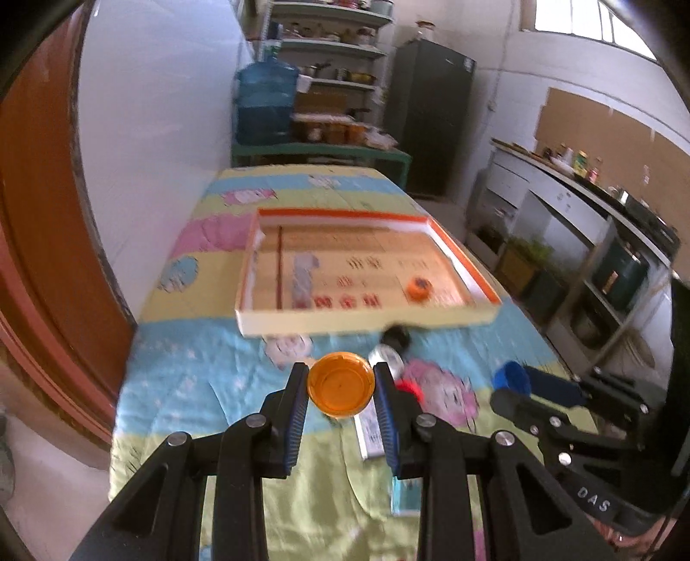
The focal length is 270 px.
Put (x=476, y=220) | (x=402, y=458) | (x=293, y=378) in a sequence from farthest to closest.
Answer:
(x=476, y=220) → (x=293, y=378) → (x=402, y=458)

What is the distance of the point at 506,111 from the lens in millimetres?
1411

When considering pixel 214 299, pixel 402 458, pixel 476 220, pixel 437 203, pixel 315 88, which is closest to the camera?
pixel 402 458

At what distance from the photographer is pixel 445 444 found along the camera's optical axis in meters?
0.07

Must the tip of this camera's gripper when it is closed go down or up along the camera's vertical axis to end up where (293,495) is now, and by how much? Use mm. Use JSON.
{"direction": "down", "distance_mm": 97}

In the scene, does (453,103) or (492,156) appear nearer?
(492,156)

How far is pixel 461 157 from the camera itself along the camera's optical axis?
6.568 ft

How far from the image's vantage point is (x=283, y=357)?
22.8 centimetres

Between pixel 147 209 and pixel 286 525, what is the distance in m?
0.35

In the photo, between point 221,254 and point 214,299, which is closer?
point 214,299

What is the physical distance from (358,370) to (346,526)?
120mm

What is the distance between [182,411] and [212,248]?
0.24 meters

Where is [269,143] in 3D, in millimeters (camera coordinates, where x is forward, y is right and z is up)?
(937, -302, 657)

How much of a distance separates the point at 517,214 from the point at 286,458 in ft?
5.03

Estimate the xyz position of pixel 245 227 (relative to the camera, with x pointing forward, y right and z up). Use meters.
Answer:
(0.393, -0.154, 0.118)

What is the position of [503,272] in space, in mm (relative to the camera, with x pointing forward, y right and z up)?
(1304, 921, 167)

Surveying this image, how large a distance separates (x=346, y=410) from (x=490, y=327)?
0.26 meters

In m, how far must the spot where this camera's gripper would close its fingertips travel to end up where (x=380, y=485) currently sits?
0.10

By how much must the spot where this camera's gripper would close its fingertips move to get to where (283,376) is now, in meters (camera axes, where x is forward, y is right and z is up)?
(0.083, -0.049, -0.028)

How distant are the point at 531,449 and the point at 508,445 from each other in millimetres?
201

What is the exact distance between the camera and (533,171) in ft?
3.18

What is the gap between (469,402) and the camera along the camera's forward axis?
213 millimetres

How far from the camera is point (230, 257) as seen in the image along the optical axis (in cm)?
32.8

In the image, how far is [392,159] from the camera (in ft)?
3.53

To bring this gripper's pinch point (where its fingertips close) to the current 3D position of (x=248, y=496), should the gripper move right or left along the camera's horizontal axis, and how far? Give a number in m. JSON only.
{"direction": "left", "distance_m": 0.022}

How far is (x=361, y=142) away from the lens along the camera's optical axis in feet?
3.52

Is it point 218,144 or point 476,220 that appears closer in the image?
point 218,144
